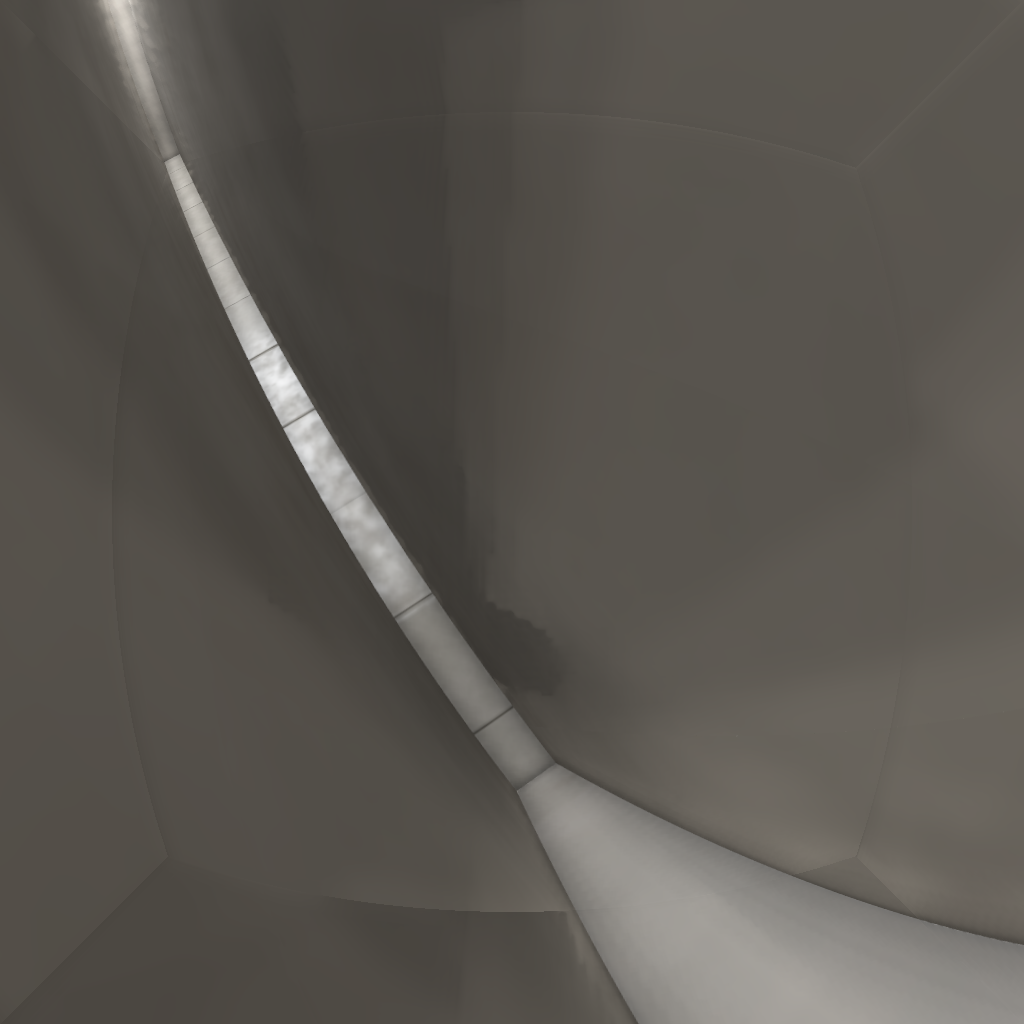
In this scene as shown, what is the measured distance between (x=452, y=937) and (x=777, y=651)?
10.0cm

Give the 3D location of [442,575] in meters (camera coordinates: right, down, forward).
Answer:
(-0.095, 0.086, 0.685)

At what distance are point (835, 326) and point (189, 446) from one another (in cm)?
16.9

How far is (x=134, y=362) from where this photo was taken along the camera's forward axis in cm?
11.5

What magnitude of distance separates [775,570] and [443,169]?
0.131m

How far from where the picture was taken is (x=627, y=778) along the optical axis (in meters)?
0.380

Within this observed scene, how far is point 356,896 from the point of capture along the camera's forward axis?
61 millimetres

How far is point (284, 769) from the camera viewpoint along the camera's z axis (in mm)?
74

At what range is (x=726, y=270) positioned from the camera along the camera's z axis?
0.069m

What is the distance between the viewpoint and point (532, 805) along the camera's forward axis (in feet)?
2.362

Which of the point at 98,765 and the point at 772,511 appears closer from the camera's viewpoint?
the point at 98,765

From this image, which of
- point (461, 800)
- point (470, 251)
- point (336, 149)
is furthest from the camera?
point (461, 800)

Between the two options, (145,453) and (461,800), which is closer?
(145,453)

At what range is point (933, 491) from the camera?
0.056 meters

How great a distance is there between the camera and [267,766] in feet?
0.224

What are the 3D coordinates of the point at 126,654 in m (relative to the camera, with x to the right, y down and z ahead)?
(-0.048, 0.018, 0.049)

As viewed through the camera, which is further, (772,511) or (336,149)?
(336,149)

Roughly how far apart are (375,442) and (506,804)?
1.336 ft

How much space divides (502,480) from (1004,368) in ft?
0.650

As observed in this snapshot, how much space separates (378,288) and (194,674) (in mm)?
209

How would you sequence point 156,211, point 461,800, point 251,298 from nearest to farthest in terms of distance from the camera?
point 461,800
point 156,211
point 251,298

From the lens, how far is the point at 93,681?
0.127ft

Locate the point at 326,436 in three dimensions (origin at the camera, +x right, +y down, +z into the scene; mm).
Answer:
(-475, -193, 1237)
